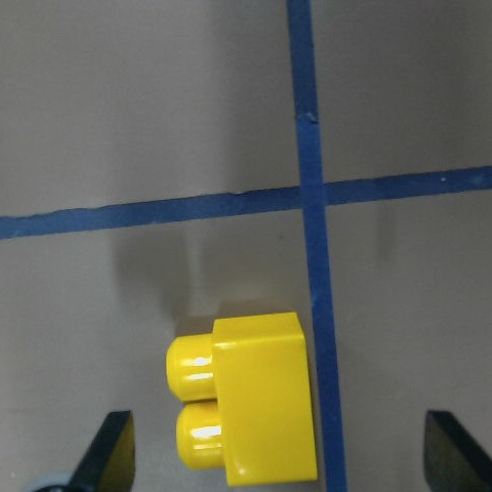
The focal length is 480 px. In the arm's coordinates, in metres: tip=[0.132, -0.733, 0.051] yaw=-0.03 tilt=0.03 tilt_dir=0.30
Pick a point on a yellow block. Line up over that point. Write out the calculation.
Yellow block: at (248, 366)
Spot straight below the gripper: (275, 383)
Gap right in the picture ≈ -0.010 m
Gap up in the picture ≈ 0.007 m
Picture right, in the arm's axes = (cos(yaw), sin(yaw)) = (cos(-0.03), sin(-0.03)) = (1.000, -0.030)
Picture up, in the arm's axes = (-sin(yaw), cos(yaw)) = (0.030, 1.000)
Move = gap right × picture right + gap up × picture up = -0.010 × (1.000, -0.030) + 0.007 × (0.030, 1.000) = (-0.010, 0.007) m
Goal = tip + move = (0.132, -0.733) + (-0.010, 0.007) = (0.122, -0.726) m
Length of the move = √((-0.010)² + 0.007²) = 0.012 m
Lined up already (within 0.02 m)? 0.012 < 0.02, so yes
